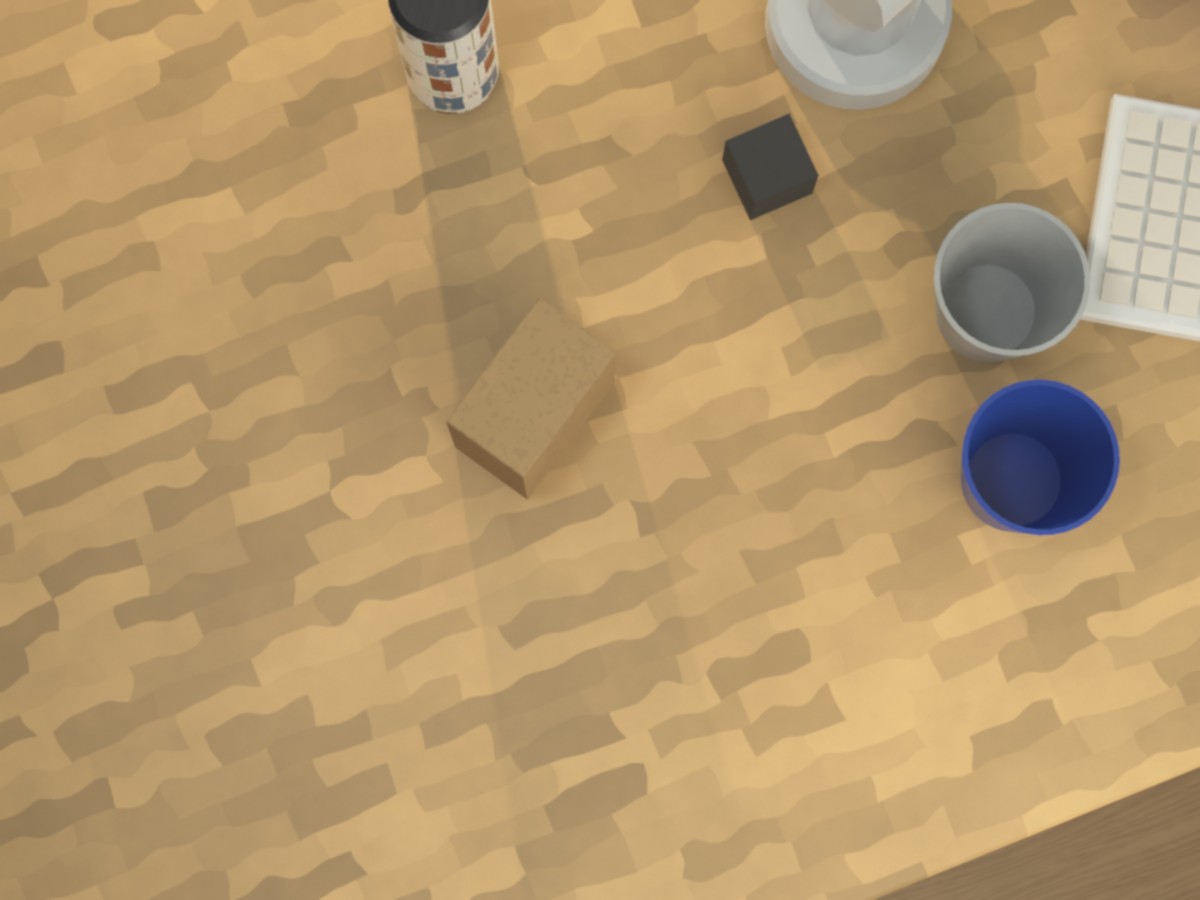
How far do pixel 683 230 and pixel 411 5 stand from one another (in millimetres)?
215

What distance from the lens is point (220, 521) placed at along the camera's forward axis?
1.34 metres

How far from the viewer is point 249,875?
131.3 cm

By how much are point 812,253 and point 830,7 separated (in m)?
0.14

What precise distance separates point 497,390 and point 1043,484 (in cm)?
31.4

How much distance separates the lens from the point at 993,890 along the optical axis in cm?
218.8

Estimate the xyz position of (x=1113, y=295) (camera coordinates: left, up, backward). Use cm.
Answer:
(-28.6, 8.6, -134.7)

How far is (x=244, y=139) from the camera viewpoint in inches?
54.20

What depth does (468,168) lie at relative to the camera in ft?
4.51

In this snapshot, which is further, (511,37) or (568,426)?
(511,37)

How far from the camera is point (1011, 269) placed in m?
1.36

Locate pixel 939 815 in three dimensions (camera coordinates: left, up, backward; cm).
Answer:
(-18.5, -19.9, -131.9)

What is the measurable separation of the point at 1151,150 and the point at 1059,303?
11.5cm

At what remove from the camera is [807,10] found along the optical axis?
1353 millimetres

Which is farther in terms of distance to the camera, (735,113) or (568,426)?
(735,113)

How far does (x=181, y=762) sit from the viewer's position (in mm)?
1322

